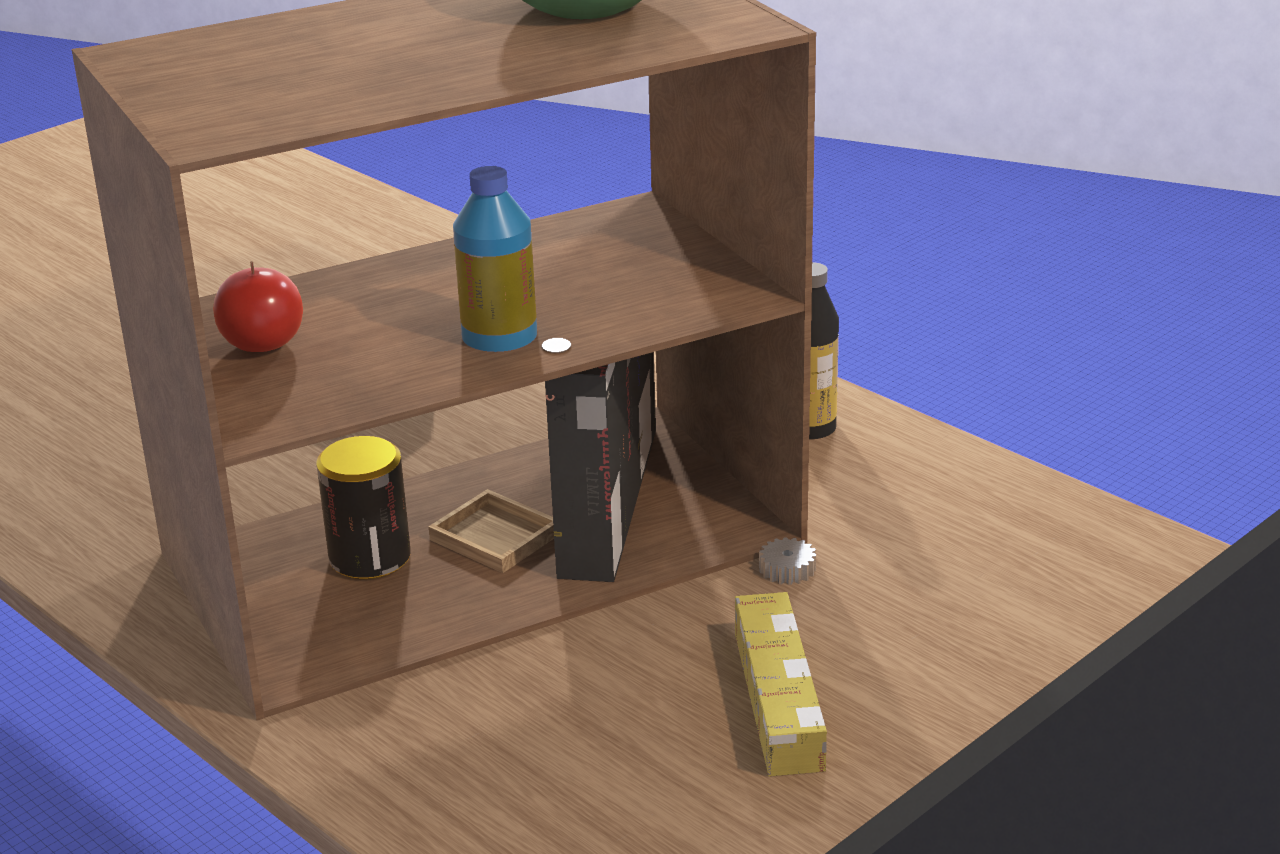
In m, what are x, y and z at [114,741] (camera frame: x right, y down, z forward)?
(-0.786, 0.471, 2.975)

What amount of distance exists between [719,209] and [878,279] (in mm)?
2501

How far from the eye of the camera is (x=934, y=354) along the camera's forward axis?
3.95m

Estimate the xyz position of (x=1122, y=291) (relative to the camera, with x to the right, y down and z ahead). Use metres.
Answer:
(1.012, -0.284, 4.169)

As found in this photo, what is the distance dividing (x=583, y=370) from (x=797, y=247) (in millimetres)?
217

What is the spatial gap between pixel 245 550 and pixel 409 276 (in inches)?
11.76

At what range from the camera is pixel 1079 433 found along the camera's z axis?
12.049 feet

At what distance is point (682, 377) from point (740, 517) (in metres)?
0.18

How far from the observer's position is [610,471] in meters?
1.71

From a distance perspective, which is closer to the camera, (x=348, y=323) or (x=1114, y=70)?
(x=348, y=323)

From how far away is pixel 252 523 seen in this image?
1861 mm

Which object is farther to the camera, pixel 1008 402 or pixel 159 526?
pixel 1008 402

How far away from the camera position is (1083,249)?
4.35m

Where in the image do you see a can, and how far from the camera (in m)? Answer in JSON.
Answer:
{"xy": [364, 507], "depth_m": 1.733}

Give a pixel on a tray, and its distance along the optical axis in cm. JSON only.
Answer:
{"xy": [493, 530], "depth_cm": 183.3}

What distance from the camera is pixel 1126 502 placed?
1.86m

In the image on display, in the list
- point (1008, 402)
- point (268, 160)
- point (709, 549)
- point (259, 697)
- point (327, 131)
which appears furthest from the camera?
point (1008, 402)

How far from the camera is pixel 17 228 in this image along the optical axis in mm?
2475

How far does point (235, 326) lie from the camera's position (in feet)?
5.27
